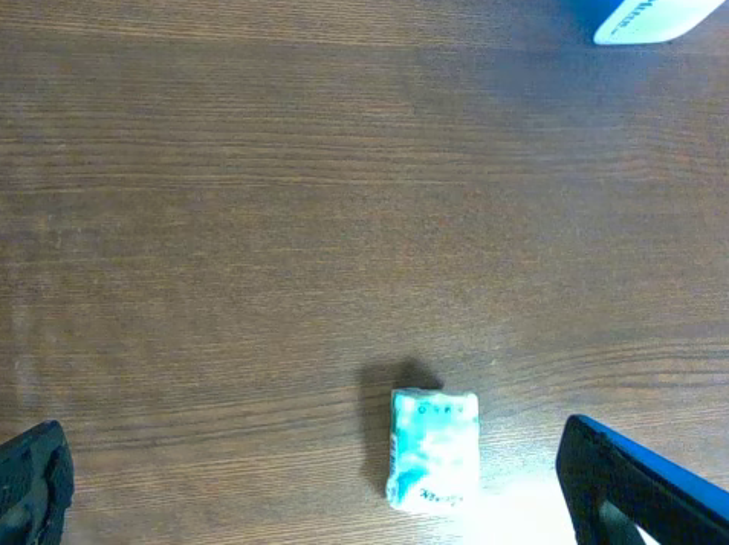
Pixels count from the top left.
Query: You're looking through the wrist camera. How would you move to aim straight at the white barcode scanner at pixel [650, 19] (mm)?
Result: 252 mm to the right, 81 mm up.
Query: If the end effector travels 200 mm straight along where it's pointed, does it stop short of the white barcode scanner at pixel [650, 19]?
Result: Yes.
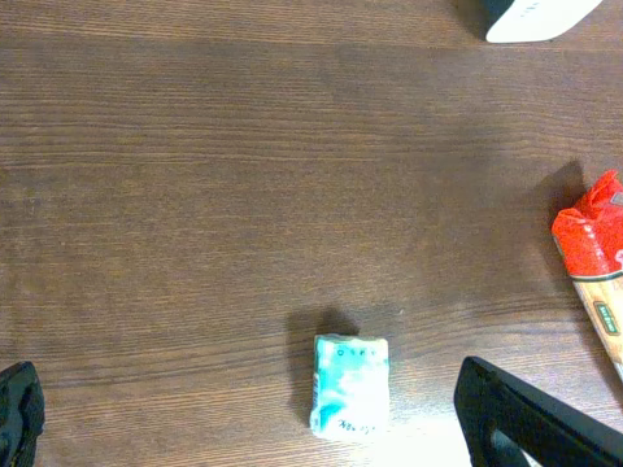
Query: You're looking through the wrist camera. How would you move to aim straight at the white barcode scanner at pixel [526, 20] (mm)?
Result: 243 mm to the right, 81 mm up.
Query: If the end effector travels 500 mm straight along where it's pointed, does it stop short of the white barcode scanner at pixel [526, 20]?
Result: No.
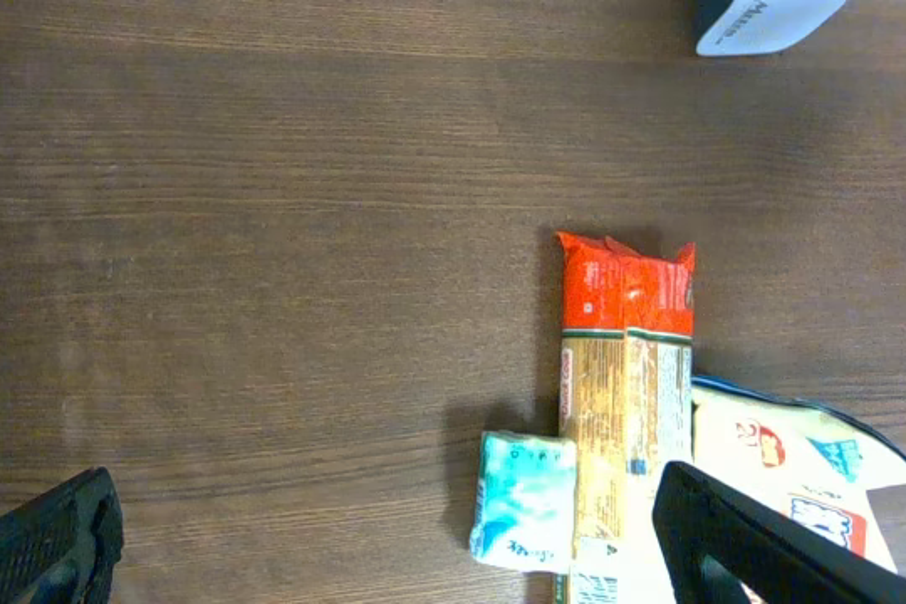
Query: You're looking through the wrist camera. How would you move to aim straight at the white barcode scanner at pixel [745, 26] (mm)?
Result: 243 mm to the right, 81 mm up.
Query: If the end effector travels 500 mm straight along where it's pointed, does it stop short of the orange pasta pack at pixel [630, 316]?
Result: No.
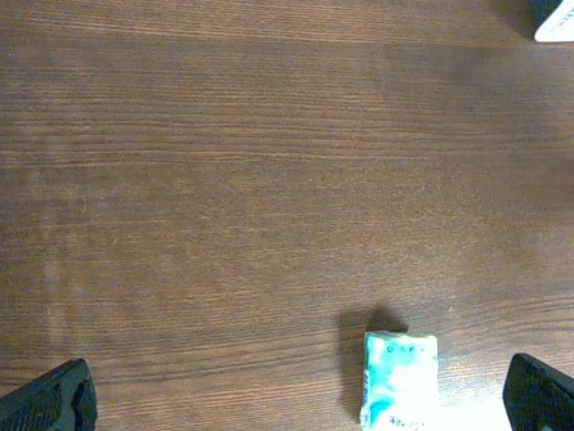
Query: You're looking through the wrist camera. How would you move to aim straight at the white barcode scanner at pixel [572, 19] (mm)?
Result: 241 mm to the right, 81 mm up.
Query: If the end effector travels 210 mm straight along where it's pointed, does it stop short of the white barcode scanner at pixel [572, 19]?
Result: Yes.
